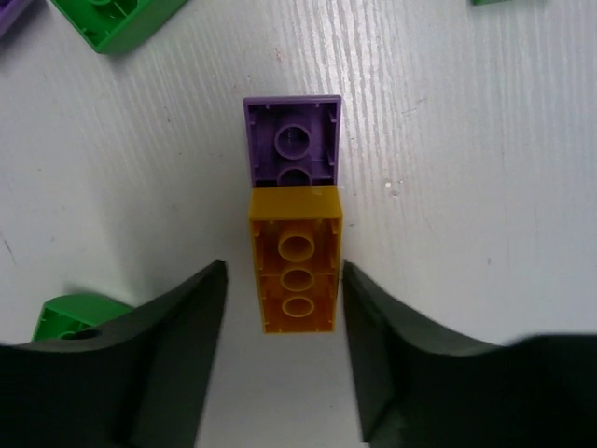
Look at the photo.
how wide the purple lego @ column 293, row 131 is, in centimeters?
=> 3.1 centimeters
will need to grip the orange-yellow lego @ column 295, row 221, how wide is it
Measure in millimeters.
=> 31 millimeters
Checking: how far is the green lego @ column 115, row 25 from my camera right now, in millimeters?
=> 132 millimeters
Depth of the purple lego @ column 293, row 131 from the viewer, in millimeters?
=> 130 millimeters
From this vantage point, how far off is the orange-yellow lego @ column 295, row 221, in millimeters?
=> 127 millimeters
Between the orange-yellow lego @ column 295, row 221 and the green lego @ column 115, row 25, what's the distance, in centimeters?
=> 9.8 centimeters
